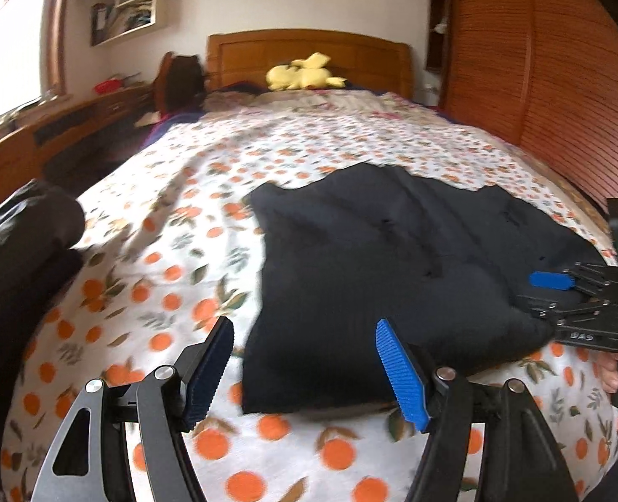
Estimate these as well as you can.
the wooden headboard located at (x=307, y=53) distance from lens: 55 in
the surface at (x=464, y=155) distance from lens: 26 in
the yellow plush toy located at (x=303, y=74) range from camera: 53 in
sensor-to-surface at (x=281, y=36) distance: 52 in
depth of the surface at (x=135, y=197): 15 in
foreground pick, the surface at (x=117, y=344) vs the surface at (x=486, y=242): the surface at (x=117, y=344)
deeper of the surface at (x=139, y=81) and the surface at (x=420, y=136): the surface at (x=139, y=81)
